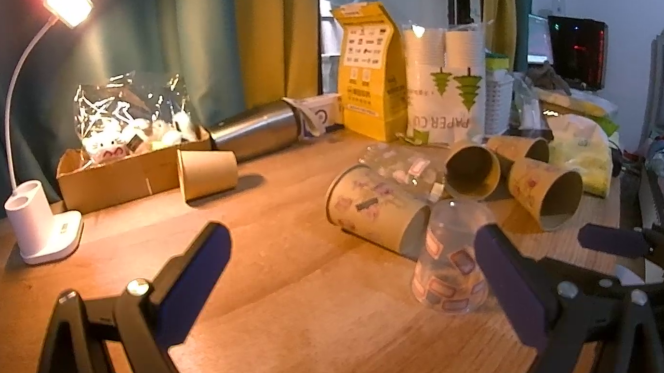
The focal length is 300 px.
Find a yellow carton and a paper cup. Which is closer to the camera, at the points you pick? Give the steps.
Yellow carton: at (372, 63), depth ≈ 53.3 cm
Paper cup: at (366, 205), depth ≈ 26.3 cm
Depths: 26.3 < 53.3
Closer: paper cup
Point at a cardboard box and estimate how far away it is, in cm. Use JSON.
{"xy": [136, 176], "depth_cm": 34.2}
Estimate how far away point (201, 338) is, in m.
0.166
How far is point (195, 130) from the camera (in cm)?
45.4
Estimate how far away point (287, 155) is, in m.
0.517
